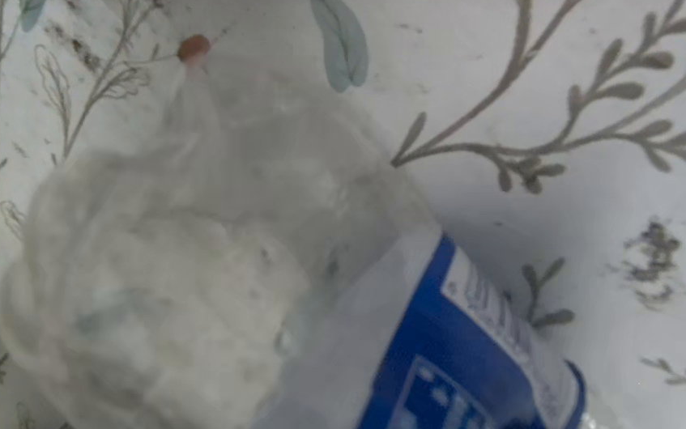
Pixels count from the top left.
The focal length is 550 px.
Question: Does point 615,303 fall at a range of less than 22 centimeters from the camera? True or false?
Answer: True

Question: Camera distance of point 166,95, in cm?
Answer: 12.5

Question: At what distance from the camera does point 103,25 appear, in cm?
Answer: 12.5

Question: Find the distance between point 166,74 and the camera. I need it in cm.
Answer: 12.4

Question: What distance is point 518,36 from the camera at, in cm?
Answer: 10.7

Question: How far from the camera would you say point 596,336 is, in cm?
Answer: 11.6

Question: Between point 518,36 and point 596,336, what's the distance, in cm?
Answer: 6.1

